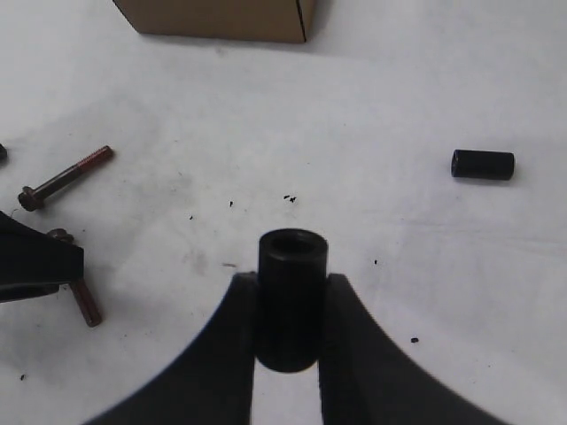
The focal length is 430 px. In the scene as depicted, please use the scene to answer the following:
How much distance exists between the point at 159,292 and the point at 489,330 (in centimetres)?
20.3

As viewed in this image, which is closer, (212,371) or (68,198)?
(212,371)

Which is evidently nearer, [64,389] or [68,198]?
[64,389]

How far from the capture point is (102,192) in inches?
12.42

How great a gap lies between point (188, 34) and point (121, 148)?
107mm

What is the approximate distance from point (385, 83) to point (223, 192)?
0.140m

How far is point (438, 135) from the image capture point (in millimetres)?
295

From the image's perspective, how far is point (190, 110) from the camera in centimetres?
32.8

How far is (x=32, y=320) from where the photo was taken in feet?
0.958

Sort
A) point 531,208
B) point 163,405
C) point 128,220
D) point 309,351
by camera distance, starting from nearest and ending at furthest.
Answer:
1. point 163,405
2. point 309,351
3. point 531,208
4. point 128,220

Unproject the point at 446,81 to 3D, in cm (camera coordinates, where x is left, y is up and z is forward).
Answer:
(-11.3, 7.9, 30.6)

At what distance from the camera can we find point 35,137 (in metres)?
0.339

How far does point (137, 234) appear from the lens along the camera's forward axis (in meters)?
0.301

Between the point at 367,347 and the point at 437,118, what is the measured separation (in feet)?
0.816

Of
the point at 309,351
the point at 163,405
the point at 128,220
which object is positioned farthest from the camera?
the point at 128,220

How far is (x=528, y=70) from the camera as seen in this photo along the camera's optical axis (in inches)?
11.83

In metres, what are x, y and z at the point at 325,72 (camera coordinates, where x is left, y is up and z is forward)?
(-0.029, 0.091, 0.323)

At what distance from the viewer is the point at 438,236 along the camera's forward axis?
0.273 meters

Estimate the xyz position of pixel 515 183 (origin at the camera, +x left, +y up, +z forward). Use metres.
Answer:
(-0.145, 0.007, 0.277)

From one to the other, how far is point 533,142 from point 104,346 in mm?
306

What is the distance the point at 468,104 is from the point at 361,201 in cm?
10.1

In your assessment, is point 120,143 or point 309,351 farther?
point 120,143

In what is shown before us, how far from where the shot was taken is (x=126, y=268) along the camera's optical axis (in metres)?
0.294
